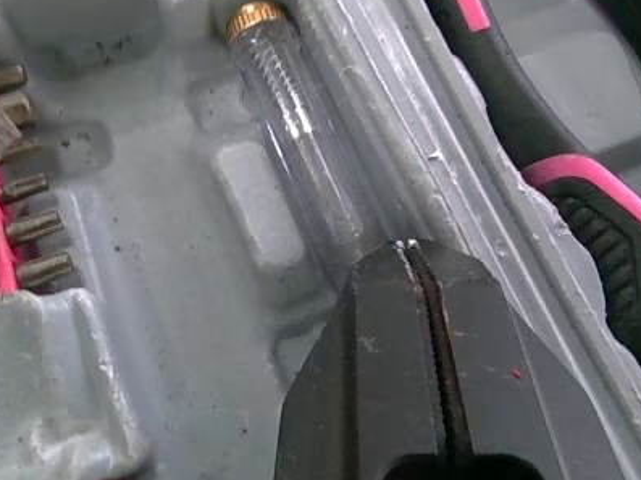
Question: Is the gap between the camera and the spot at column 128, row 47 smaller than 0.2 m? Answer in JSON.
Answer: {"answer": true}

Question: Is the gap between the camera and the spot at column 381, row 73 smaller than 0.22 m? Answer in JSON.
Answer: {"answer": true}

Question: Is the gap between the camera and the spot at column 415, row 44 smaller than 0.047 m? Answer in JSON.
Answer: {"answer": false}

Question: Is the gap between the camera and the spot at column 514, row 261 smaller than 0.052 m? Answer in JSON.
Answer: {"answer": false}

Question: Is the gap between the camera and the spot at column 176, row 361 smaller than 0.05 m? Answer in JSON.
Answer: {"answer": false}

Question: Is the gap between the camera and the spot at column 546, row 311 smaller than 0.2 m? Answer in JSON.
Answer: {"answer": true}

